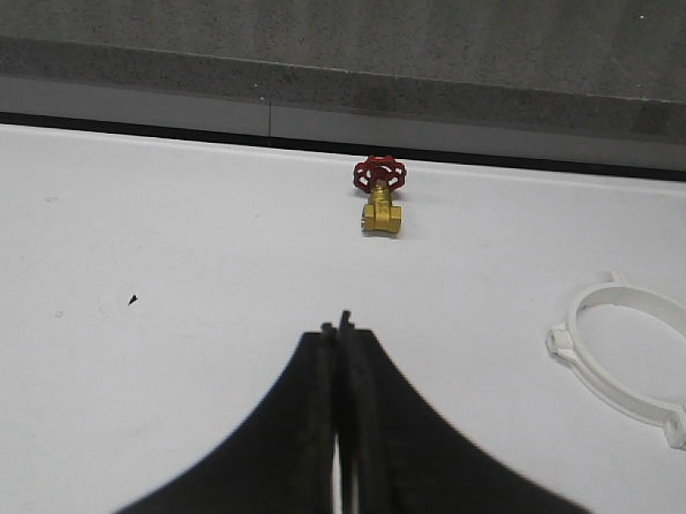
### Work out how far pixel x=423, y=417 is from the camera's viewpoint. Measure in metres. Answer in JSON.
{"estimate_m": 0.087}

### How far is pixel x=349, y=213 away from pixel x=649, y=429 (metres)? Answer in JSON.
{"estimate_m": 0.296}

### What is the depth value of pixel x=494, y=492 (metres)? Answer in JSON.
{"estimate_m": 0.065}

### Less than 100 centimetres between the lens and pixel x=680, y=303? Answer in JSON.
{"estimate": true}

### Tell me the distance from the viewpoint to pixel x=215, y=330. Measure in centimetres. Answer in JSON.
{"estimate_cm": 42.2}

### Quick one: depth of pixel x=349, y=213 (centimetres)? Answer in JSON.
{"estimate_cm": 54.1}

